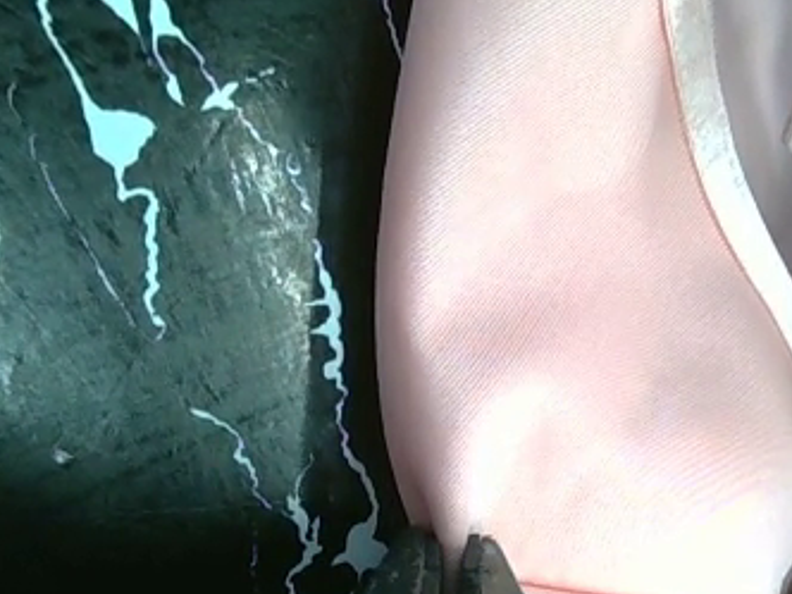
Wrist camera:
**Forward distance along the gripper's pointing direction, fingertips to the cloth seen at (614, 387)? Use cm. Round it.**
3cm

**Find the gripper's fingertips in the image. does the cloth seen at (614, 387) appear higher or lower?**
higher

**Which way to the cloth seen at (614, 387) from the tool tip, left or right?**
right

